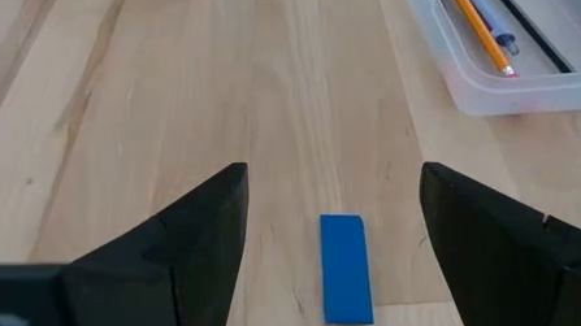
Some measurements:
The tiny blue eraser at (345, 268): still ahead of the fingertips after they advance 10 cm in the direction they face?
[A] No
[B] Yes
[A]
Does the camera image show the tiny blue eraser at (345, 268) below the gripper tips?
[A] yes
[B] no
[A]
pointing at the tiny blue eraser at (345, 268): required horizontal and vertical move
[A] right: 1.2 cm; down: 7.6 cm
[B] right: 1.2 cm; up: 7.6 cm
[A]
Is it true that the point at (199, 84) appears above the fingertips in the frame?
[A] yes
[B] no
[A]
